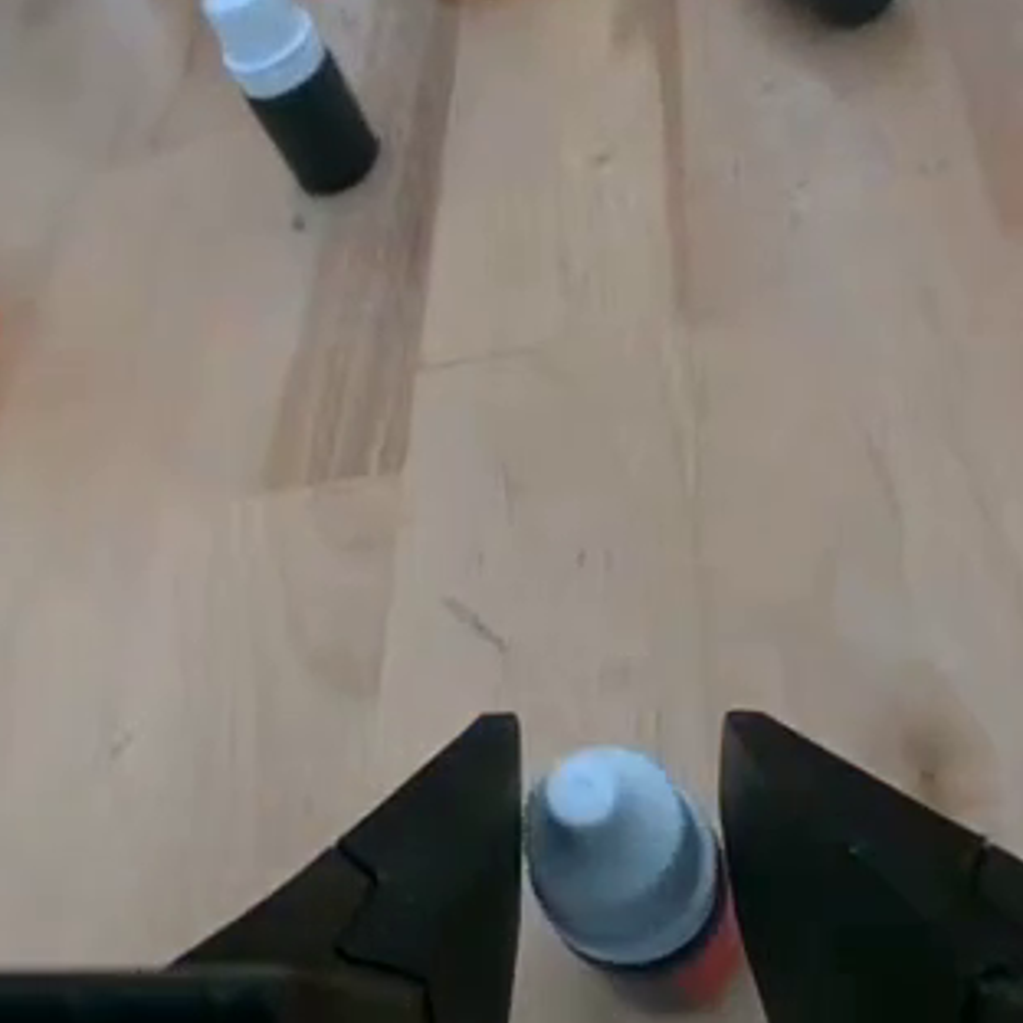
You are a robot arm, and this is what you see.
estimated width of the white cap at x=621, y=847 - 16 mm
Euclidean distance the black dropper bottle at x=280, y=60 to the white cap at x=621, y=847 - 164 mm
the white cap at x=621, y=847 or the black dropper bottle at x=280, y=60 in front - the white cap
